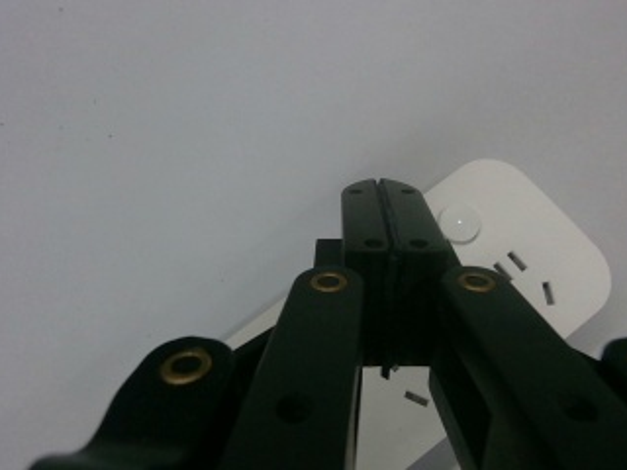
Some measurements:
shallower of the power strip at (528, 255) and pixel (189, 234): The power strip at (528, 255).
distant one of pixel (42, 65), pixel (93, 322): Pixel (42, 65).
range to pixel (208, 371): 6.1cm.
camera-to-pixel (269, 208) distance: 19.9cm.
